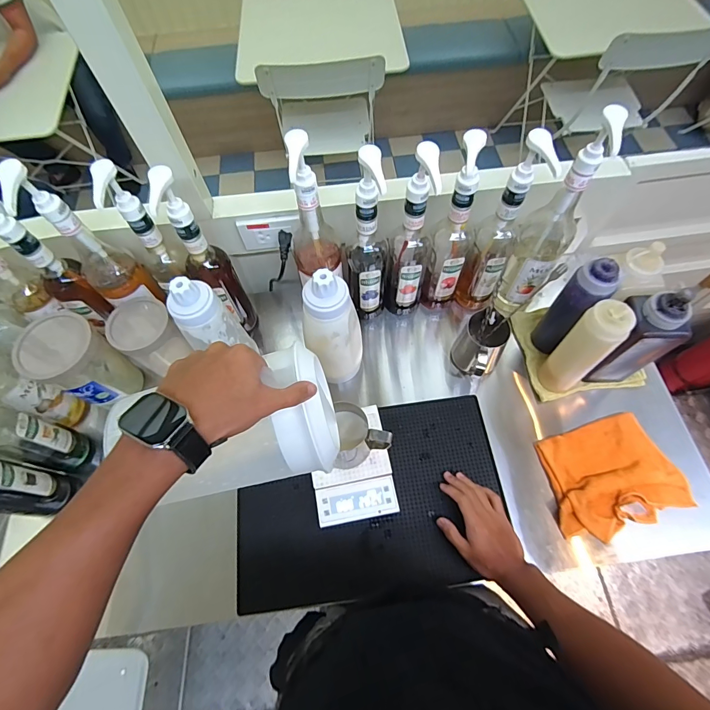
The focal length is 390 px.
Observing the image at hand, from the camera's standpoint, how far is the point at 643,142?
2156mm

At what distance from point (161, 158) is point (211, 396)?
41.4 cm

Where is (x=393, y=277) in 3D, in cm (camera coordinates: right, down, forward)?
(7.2, -14.4, 73.1)

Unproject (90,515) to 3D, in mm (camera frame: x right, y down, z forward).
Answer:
(-176, 107, 261)

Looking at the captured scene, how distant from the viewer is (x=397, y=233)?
697 mm

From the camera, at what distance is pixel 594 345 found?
58.5 cm

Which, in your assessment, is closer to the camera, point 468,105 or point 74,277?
point 74,277

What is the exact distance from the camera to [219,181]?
2220mm

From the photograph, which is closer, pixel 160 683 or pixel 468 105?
pixel 160 683

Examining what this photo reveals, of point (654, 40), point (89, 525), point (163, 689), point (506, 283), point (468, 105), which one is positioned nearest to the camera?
point (89, 525)

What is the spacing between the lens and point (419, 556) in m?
0.630

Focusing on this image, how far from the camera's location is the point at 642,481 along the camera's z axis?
2.091 ft

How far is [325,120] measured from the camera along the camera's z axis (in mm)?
1701

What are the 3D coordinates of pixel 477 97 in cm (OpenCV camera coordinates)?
(65.3, -137.0, 207.9)

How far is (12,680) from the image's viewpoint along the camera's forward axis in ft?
0.701

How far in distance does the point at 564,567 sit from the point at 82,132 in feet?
8.123

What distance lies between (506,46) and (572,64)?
532mm

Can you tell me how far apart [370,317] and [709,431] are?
1453 millimetres

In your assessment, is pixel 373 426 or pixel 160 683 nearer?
pixel 373 426

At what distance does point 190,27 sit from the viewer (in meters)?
1.957

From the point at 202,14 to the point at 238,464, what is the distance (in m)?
2.434

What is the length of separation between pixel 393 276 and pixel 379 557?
1.596 feet

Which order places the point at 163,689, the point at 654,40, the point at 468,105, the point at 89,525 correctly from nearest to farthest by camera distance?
the point at 89,525 < the point at 163,689 < the point at 654,40 < the point at 468,105
